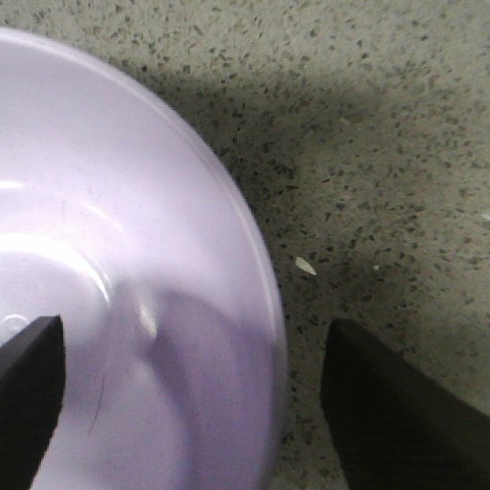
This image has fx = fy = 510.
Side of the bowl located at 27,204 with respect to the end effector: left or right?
left
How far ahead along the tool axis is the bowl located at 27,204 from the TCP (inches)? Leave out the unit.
1.6
